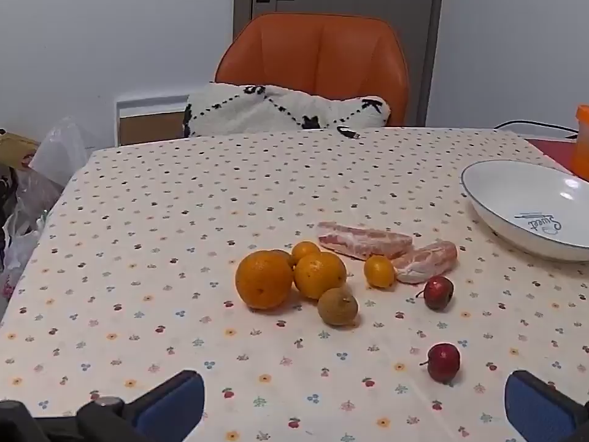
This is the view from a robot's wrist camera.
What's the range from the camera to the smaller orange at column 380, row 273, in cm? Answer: Around 36 cm
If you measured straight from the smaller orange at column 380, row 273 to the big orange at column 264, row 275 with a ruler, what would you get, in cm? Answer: Around 10 cm
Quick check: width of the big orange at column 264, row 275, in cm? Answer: Around 4 cm
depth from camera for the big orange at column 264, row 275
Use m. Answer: Around 0.32 m
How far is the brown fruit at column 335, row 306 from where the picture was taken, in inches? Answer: Around 12 in
